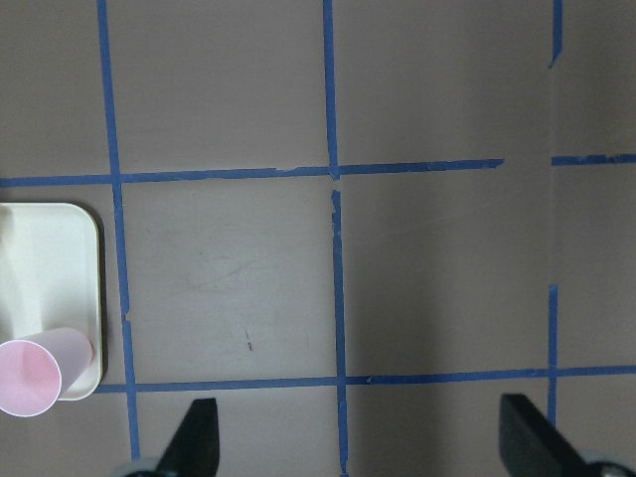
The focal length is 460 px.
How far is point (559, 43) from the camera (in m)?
0.492
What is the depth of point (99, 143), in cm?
50.4
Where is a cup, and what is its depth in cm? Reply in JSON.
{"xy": [41, 363], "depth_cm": 49.1}
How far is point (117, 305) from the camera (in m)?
0.521
